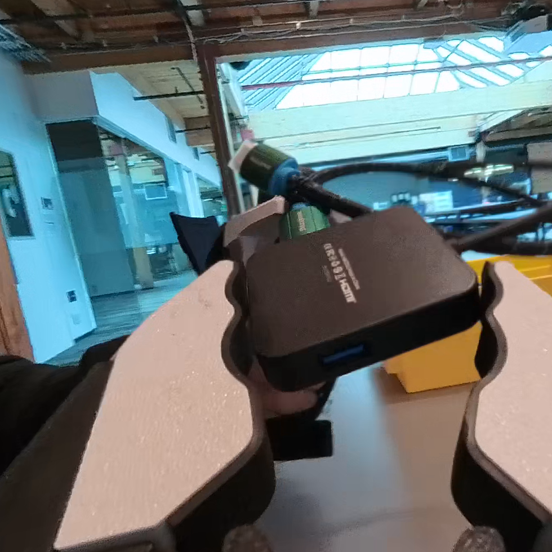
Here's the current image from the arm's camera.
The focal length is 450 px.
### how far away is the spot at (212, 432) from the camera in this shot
About 7.7cm from the camera.

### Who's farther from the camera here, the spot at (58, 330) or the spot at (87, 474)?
That's the spot at (58, 330).

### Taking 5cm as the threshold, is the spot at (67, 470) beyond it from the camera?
Yep.

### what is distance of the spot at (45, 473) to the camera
Looks like 7.5cm.

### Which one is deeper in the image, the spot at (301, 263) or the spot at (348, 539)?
The spot at (348, 539), it's more distant.

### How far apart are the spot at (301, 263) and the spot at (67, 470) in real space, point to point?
Close to 7.9cm.

